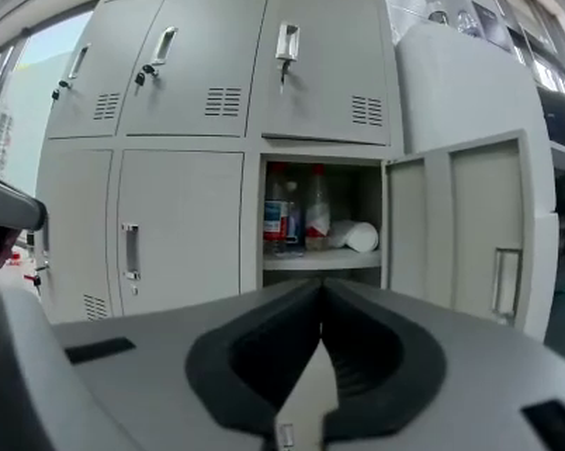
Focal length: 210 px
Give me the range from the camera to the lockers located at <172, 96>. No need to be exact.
I'd estimate 37 cm.

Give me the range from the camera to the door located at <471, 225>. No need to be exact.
I'd estimate 23 cm.

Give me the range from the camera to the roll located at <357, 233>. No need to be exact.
I'd estimate 51 cm.

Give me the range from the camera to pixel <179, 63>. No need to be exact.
I'd estimate 36 cm.

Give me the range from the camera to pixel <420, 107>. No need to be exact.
I'd estimate 34 cm.

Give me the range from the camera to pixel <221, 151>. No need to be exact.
I'd estimate 38 cm.

